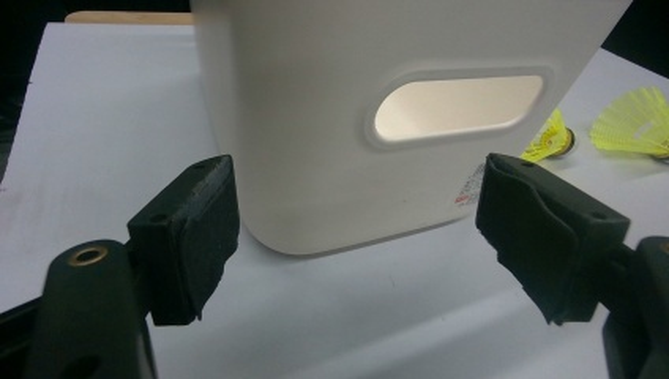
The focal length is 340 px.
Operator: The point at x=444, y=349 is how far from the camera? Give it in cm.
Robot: It's 16.7 centimetres away.
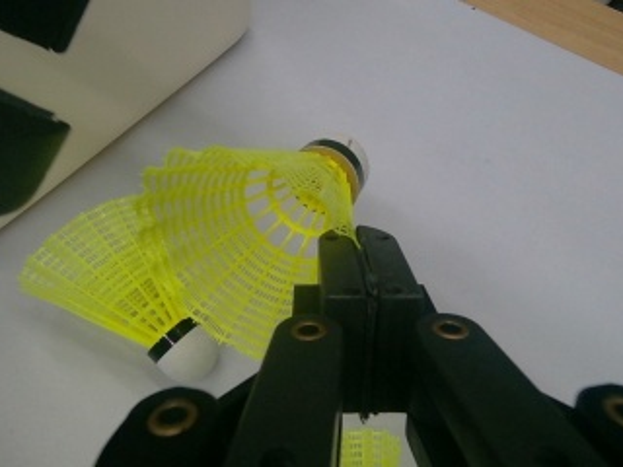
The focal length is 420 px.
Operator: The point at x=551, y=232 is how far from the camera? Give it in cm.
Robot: It's 23.1 centimetres away.
